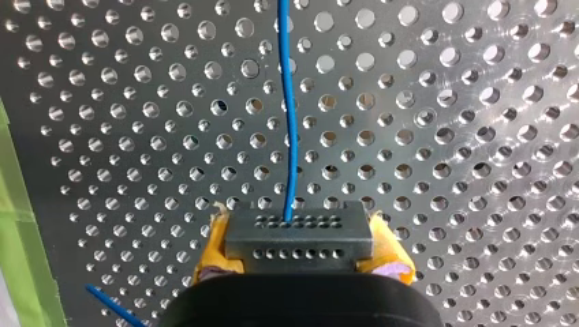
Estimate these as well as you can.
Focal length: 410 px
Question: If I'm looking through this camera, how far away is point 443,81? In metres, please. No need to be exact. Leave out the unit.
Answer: 0.21

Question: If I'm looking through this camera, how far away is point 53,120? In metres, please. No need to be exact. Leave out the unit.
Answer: 0.25

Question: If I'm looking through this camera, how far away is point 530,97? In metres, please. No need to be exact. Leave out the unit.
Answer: 0.20

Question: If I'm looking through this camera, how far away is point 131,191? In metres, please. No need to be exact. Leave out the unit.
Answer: 0.26

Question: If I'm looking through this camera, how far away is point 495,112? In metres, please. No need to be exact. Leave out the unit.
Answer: 0.21

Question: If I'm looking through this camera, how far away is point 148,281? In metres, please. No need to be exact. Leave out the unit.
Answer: 0.29

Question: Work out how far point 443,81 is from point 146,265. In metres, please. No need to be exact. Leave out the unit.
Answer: 0.22

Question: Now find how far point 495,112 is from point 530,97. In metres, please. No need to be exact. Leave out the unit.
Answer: 0.02

